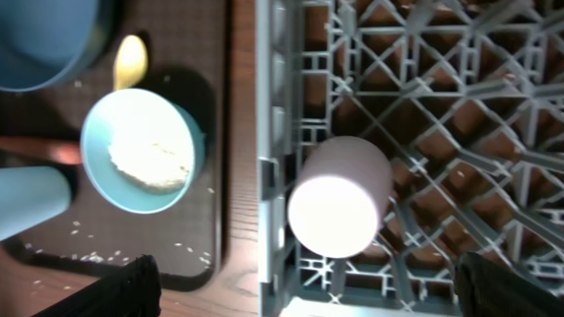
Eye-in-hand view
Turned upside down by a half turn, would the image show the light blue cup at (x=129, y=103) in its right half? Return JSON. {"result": "yes"}
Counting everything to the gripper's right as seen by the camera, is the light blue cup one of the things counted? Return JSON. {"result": "no"}
